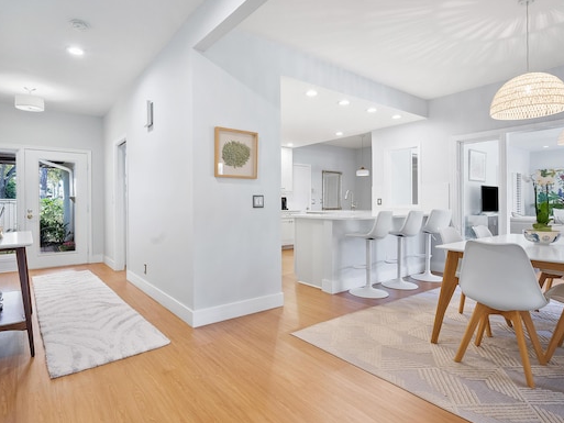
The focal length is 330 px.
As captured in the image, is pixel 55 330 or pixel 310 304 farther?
pixel 310 304

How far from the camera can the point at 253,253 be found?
3290mm

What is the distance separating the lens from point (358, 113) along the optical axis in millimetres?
5139

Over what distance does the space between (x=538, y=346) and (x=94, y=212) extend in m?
6.33

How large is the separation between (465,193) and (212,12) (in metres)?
4.52

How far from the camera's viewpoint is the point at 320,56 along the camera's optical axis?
3780 mm

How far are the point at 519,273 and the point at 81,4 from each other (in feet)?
12.2

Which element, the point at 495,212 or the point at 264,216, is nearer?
the point at 264,216

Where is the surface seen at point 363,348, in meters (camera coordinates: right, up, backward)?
(0.60, -1.02, -2.53)

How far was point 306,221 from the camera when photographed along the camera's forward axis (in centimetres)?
445

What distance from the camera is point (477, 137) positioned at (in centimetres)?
495

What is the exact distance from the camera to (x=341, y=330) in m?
2.88

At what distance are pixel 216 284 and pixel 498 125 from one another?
438cm

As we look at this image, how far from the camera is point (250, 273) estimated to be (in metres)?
3.27

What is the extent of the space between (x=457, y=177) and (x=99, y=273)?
5708mm

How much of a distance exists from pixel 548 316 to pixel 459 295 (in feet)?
2.83

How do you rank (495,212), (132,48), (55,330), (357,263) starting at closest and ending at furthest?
(55,330)
(132,48)
(357,263)
(495,212)

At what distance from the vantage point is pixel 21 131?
527 centimetres

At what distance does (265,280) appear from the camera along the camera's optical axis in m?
3.39

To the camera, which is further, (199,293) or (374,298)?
(374,298)

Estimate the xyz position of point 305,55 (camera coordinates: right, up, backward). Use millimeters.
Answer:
(250, 1740, -3700)

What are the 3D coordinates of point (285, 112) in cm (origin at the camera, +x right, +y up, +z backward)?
(4, 152, -508)

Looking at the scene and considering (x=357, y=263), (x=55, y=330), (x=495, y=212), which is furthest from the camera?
(x=495, y=212)
